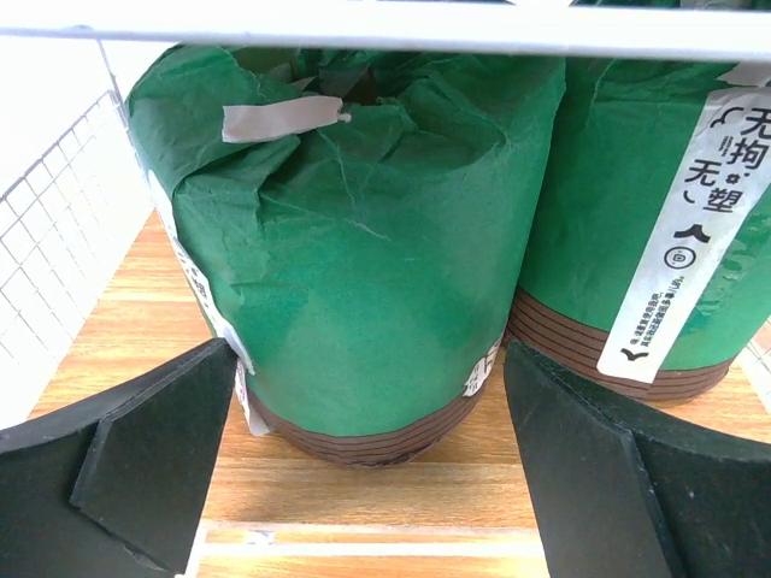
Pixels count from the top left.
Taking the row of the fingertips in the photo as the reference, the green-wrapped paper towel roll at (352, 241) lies above it.
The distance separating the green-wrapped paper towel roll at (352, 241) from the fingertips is 6.2 centimeters.
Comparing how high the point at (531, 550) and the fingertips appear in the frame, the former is lower.
